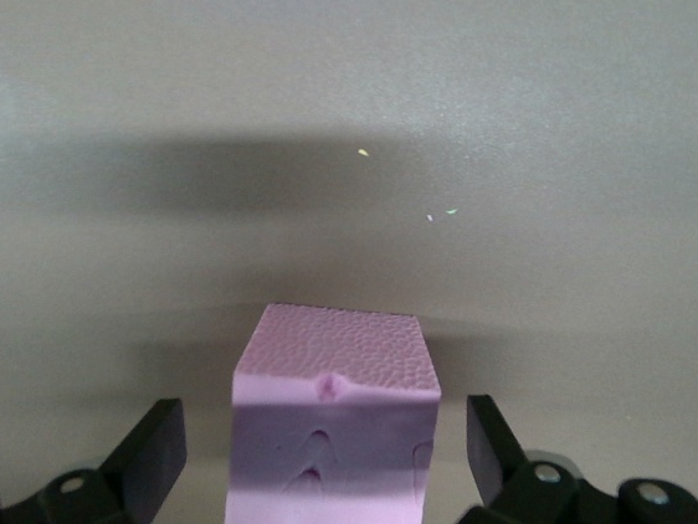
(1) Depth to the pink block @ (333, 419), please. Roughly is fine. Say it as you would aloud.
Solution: Fourteen centimetres.
